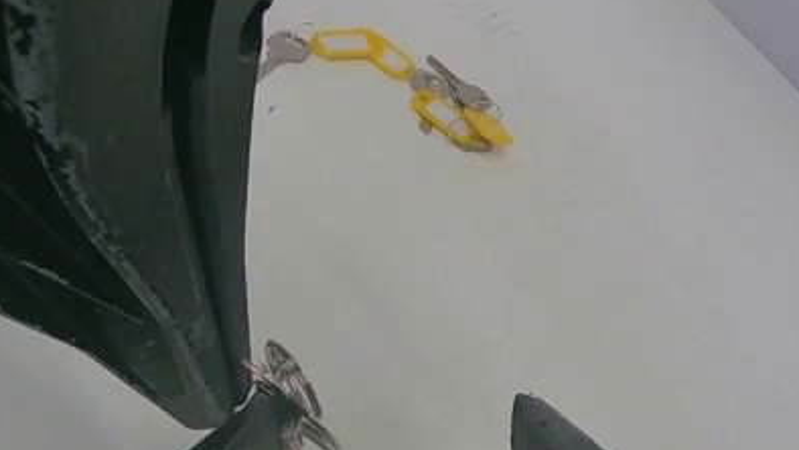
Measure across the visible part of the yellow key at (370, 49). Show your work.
Physical size ≈ 6.3 cm
Edge pixels: (314, 34), (411, 61)
Size in the image = √((411 − 314)² + (61 − 34)²) = 101 px
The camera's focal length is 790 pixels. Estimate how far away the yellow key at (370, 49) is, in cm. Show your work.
Depth = focal length × physical size ÷ size in the image = 790 × 6.3 ÷ 101 = 49.3 cm
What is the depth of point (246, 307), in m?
0.148
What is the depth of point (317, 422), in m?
0.353
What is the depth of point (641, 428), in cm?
41.1
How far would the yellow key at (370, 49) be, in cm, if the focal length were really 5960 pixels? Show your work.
Depth = focal length × physical size ÷ size in the image = 5960 × 6.3 ÷ 101 = 371.8 cm
